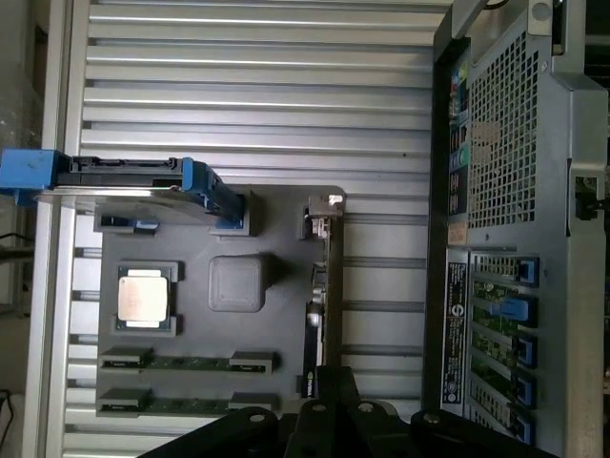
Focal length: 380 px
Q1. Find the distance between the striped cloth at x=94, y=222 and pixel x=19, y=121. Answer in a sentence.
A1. I can't see the striped cloth here.

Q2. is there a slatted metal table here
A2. yes

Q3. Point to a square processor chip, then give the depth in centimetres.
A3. x=144, y=294, 32.1 cm

